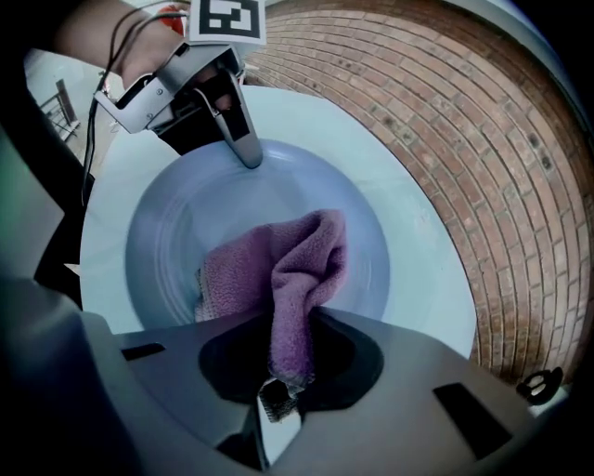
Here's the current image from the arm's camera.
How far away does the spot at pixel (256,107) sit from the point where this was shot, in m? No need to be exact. 0.27 metres
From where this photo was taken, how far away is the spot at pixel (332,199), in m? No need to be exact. 0.18 metres
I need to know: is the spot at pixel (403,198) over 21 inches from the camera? no
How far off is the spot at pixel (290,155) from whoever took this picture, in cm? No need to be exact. 17 centimetres
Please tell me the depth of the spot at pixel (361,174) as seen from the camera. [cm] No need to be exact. 26 centimetres
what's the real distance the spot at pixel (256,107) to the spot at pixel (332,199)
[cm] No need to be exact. 33 centimetres
